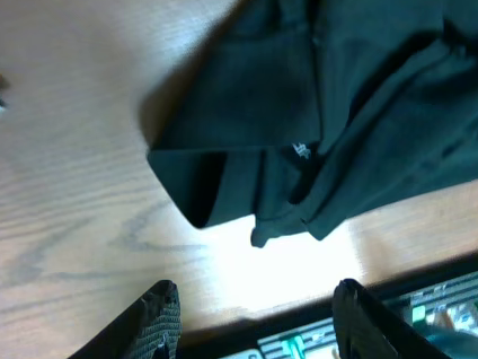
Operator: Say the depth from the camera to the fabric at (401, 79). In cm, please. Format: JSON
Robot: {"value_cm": 22.6}
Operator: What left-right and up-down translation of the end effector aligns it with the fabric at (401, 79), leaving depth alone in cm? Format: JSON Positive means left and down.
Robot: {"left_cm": -9.0, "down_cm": -2.2}
